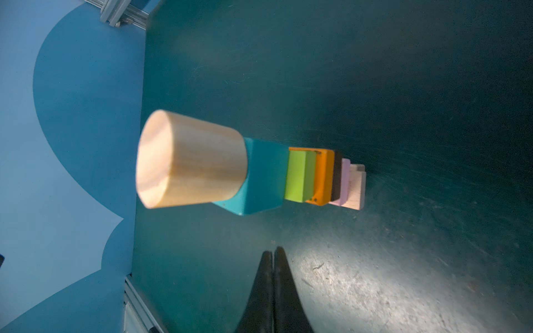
How wide is the lime green brick @ <298, 185>, so I know how far to open the claw in millimetres?
=> 14 mm
How far does the camera sit from the tan cylinder @ <191, 154>?
(A) 59 mm
(B) 30 mm
=> A
Set the gripper width for the tan cylinder @ <191, 154>: how wide is it?
(A) 54 mm
(B) 28 mm
=> B
Longest visible extent of the tan cylinder @ <191, 154>?
(A) 41 mm
(B) 27 mm
=> A
How far apart, point to point, are the tan cylinder @ <191, 154> and the lime green brick @ <298, 185>?
(A) 55 mm
(B) 98 mm
(C) 174 mm
=> A
Find the depth of the lime green brick @ <298, 185>.
(A) 208 mm
(B) 140 mm
(C) 94 mm
=> C
